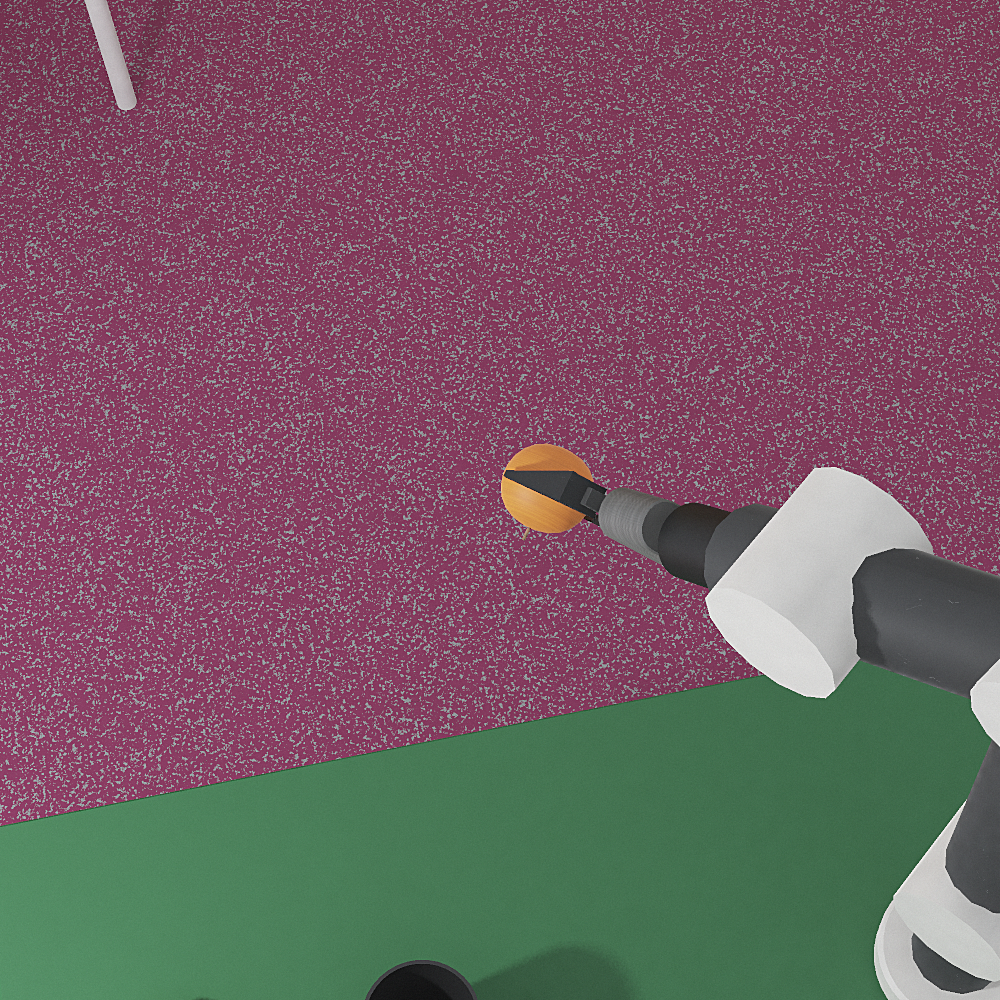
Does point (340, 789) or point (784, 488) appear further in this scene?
point (784, 488)

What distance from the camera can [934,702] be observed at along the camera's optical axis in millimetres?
1863

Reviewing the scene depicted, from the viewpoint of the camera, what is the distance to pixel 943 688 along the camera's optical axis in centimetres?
128.4

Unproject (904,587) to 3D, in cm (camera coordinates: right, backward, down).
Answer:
(23.0, -127.1, 5.0)

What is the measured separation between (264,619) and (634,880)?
3.567 ft

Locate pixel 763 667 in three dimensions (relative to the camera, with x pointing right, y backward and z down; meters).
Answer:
(0.159, -1.344, 0.101)

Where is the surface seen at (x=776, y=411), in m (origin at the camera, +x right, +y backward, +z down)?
(0.360, -2.906, -0.115)

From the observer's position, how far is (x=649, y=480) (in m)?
2.867

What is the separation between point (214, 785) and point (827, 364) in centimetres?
133.5

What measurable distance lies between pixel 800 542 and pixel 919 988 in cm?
57.1

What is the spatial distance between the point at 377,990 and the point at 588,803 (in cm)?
25.0

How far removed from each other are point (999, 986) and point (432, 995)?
17.19 inches

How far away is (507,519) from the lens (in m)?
2.850

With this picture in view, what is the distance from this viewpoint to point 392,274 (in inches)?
119.39

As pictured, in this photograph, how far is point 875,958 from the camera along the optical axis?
5.741 ft

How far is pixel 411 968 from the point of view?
1.699m

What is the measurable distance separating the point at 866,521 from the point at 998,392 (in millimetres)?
1676

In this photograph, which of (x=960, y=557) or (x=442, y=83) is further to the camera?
(x=442, y=83)

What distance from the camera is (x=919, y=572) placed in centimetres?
127.5

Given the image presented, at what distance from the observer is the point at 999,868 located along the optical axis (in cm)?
145.9

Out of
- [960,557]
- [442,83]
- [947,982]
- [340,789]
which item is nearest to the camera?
[947,982]

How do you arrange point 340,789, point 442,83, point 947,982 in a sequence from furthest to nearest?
point 442,83
point 340,789
point 947,982
